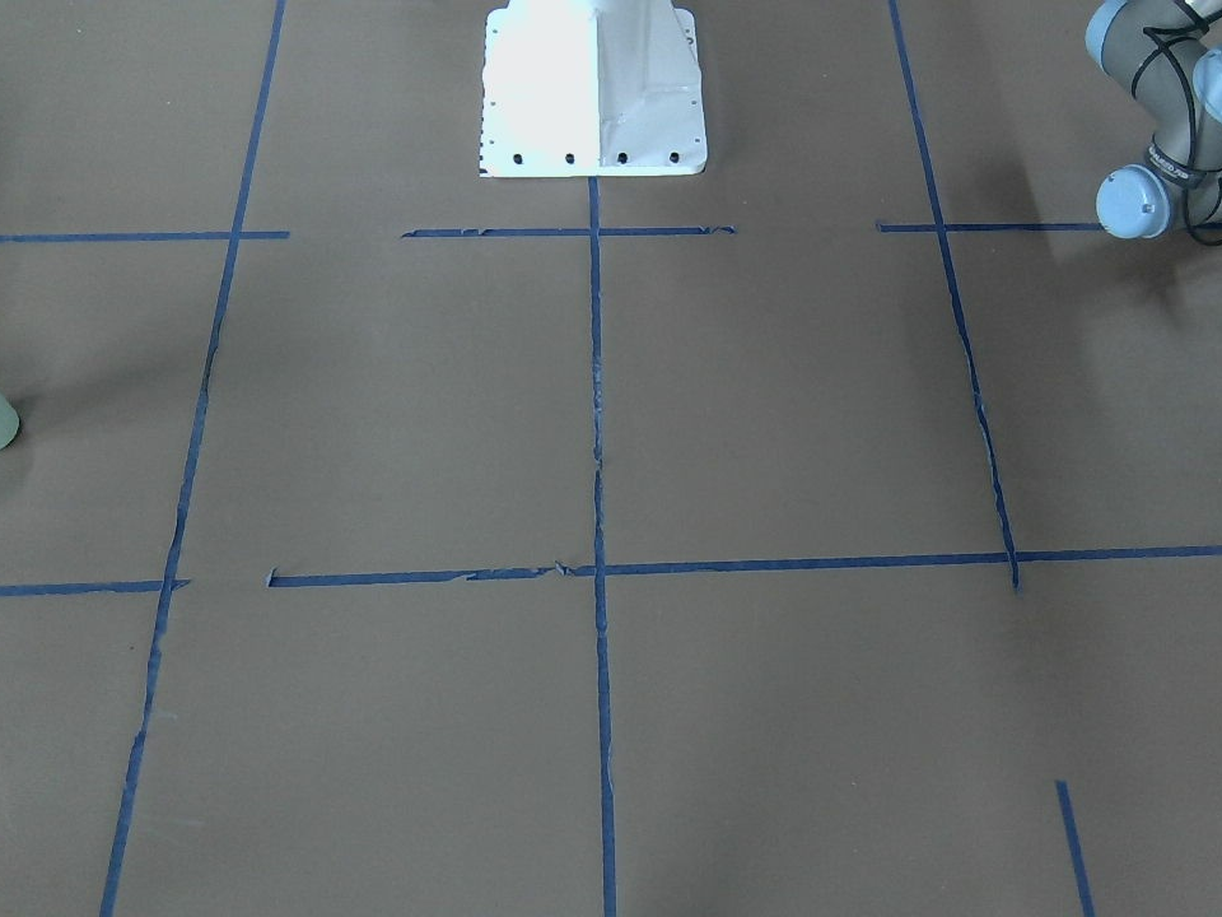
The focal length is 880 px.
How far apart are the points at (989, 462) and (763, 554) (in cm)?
25.8
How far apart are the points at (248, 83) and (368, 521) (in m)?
0.598
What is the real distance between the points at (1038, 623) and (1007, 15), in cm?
82.9
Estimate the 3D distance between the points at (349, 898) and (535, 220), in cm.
69.6
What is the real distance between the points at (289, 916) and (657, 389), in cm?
57.0
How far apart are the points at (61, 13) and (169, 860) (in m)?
1.016
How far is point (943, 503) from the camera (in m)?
0.879
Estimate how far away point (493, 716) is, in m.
0.779
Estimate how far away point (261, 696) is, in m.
0.778
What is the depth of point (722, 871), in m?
0.732
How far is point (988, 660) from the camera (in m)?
0.817
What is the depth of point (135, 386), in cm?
89.3
